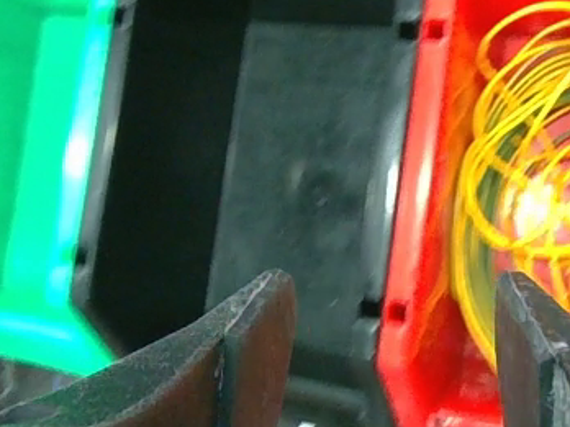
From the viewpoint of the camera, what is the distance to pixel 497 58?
25.2 cm

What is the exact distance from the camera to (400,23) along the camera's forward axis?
22.4cm

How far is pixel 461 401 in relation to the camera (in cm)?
25.0

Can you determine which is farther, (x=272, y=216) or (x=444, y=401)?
(x=272, y=216)

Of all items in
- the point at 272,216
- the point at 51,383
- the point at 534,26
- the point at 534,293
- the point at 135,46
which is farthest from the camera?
the point at 51,383

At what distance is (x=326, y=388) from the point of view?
266 mm

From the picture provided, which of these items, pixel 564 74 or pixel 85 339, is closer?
pixel 564 74

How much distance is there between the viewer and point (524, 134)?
0.261 meters

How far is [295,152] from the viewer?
1.062 feet

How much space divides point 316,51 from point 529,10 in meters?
0.115

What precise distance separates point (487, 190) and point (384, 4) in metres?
0.085

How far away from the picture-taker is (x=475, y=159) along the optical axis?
24.7 centimetres

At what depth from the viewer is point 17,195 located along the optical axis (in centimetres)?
39.5

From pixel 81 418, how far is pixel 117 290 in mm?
211

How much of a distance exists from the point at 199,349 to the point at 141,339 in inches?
8.14

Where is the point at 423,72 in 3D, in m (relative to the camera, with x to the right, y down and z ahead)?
(0.043, -0.044, 0.218)

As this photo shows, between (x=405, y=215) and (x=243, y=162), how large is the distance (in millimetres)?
132

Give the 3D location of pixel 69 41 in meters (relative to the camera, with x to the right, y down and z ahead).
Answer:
(-0.107, -0.088, 0.387)

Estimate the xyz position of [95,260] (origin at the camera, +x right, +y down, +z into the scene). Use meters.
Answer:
(-0.066, 0.017, 0.273)

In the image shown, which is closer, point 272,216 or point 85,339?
point 85,339

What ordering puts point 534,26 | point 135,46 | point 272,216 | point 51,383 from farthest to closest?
point 51,383 → point 272,216 → point 135,46 → point 534,26

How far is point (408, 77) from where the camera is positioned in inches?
8.71

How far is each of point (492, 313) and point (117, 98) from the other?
0.513 ft
